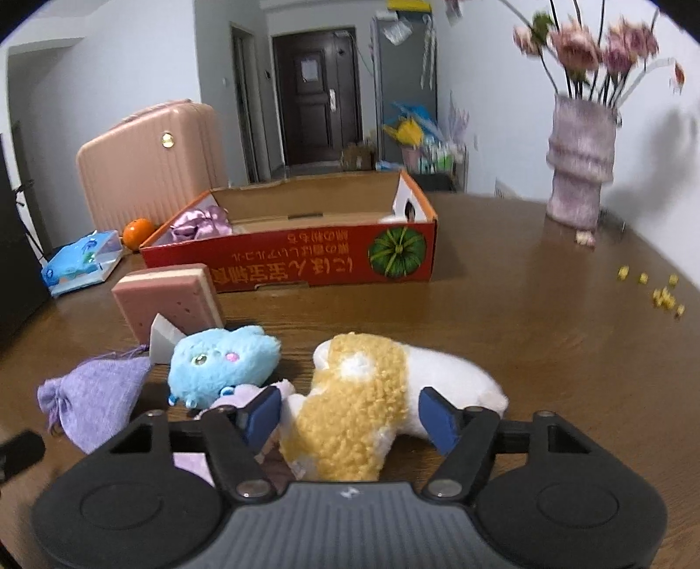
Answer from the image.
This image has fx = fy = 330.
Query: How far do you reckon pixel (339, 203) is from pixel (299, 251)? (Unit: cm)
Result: 22.4
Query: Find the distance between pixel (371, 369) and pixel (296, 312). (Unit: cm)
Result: 15.5
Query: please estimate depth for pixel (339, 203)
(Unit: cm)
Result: 50.0
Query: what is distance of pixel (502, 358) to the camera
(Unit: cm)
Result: 24.3
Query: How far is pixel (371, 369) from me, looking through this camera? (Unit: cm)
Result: 16.9
